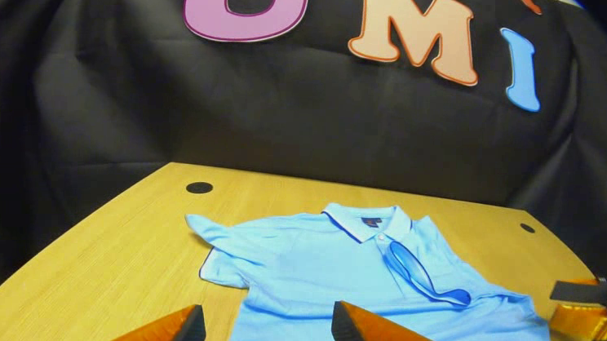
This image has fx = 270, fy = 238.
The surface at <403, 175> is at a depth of 23 inches.
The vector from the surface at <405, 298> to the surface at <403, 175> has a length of 15 inches.
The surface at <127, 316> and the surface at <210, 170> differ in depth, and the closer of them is the surface at <127, 316>.
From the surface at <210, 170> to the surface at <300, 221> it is 11 inches.
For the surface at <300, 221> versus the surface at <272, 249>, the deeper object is the surface at <300, 221>.
